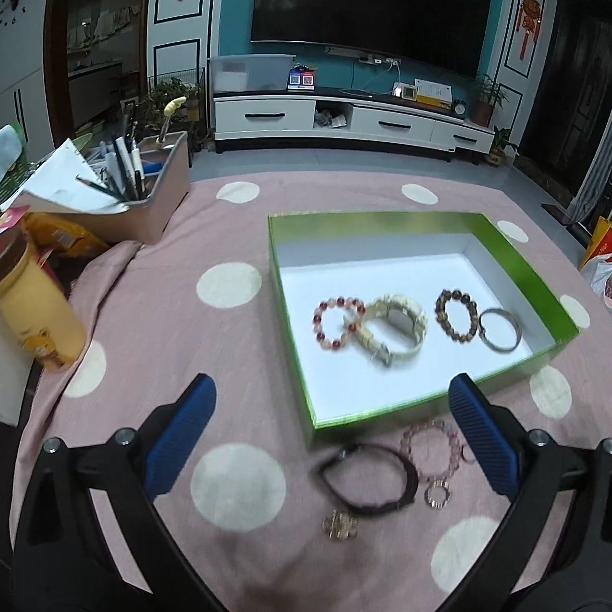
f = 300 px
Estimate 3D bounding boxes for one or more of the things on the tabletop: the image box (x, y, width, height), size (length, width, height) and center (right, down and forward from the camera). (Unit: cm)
- black bracelet: [317, 442, 102, 75]; [6.9, 5.4, 1.7]; [4.4, 12.9, 18.5] cm

